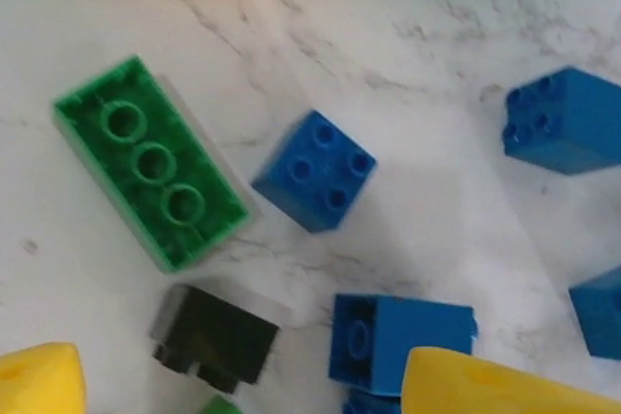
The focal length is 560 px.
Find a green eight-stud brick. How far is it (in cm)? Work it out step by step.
Location: (121, 123)
Edges: (91, 82), (211, 247)
Apparent span = √((211 − 91)² + (247 − 82)²) = 204 px
Physical span ≈ 6.3 cm
Distance = focal length × physical span ÷ apparent span = 560 × 6.3 ÷ 204 = 17.3 cm
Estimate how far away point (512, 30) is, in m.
0.26
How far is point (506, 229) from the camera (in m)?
0.24
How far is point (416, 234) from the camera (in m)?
0.23
